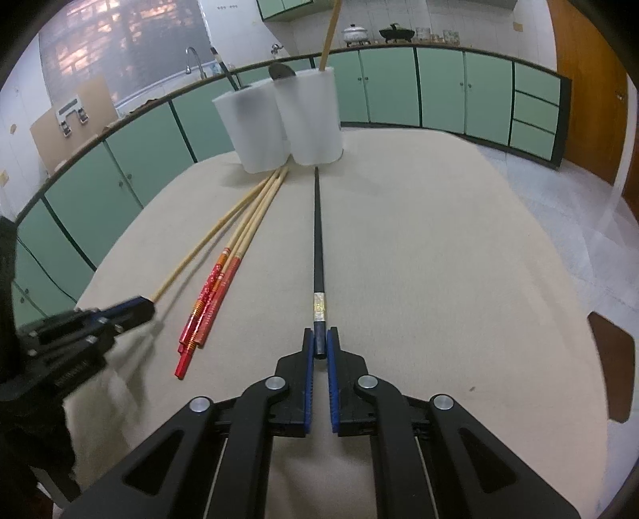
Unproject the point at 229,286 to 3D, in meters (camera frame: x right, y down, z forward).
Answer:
(-0.069, 0.011, 0.180)

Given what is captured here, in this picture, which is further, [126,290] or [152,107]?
[152,107]

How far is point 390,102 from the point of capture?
1592 mm

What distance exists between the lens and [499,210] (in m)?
0.177

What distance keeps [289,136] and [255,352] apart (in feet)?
0.835

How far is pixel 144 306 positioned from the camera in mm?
149

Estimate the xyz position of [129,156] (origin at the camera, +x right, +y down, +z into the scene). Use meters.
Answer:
(-1.007, -0.614, 0.896)

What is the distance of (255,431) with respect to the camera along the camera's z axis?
5.3 centimetres

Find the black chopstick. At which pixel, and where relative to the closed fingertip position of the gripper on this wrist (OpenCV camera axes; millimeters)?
(318,240), offset (-2, -61, 57)

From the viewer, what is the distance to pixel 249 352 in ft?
0.455

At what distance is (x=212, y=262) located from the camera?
0.204 meters

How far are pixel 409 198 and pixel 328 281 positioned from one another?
0.116 meters

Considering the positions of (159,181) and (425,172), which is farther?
(159,181)

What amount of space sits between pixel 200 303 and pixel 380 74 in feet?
6.931

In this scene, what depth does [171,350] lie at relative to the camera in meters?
0.149

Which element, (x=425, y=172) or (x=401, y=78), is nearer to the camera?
(x=425, y=172)

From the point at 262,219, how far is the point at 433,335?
0.181m

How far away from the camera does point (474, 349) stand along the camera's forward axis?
11.0 centimetres
